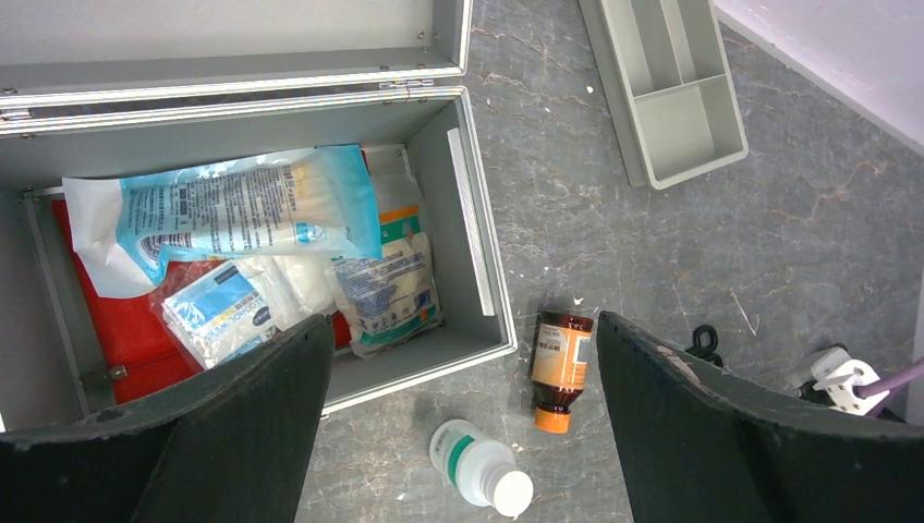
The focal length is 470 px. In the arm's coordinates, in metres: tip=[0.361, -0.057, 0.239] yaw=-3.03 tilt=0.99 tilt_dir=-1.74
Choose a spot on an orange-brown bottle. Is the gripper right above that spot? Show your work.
Orange-brown bottle: at (562, 343)
Going straight down, the gripper lands at: (360, 305)
Gap right in the image ≈ 0.168 m
Gap up in the image ≈ -0.035 m
Image right, in the arm's axes = (cos(yaw), sin(yaw)) = (cos(-3.03), sin(-3.03)) = (-0.994, -0.111)
Image up, in the arm's axes = (-sin(yaw), cos(yaw)) = (0.111, -0.994)
Move = gap right × image right + gap up × image up = 0.168 × (-0.994, -0.111) + (-0.035) × (0.111, -0.994) = (-0.171, 0.016) m
Target = tip + move = (0.361, -0.057) + (-0.171, 0.016) = (0.190, -0.041) m
Distance to move = √((-0.171)² + 0.016²) = 0.172 m
Lined up (within 0.02 m)? 0.172 ≥ 0.02, so no
